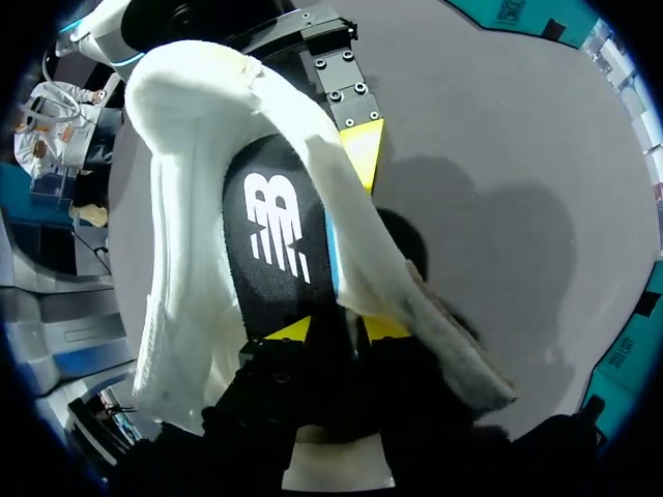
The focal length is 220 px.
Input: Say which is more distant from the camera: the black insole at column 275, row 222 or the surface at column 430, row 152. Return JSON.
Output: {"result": "surface at column 430, row 152"}
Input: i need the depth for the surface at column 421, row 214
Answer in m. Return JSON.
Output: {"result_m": 0.127}
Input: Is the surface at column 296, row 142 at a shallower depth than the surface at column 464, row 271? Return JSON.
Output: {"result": true}
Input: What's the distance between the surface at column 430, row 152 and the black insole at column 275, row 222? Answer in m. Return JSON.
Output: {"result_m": 0.106}
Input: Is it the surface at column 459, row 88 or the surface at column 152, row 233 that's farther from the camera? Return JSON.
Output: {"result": "surface at column 152, row 233"}
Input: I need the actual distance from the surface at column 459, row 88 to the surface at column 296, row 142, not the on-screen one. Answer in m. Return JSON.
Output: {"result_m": 0.145}
